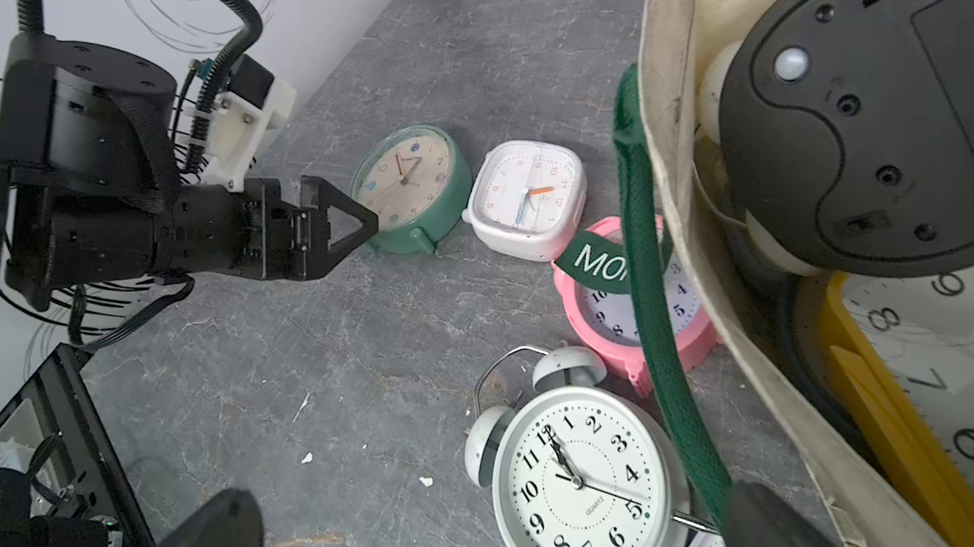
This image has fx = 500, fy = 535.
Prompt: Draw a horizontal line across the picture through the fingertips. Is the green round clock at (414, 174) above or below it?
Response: above

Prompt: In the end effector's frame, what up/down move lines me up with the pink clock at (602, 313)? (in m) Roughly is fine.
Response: down 0.12 m

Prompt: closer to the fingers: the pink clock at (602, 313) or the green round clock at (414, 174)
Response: the pink clock

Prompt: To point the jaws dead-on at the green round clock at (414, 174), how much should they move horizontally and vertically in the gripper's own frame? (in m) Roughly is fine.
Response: left 0.08 m and down 0.09 m

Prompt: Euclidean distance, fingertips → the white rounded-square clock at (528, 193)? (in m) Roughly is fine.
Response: approximately 0.34 m

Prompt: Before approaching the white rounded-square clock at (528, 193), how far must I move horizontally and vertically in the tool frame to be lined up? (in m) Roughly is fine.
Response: right 0.03 m and down 0.08 m

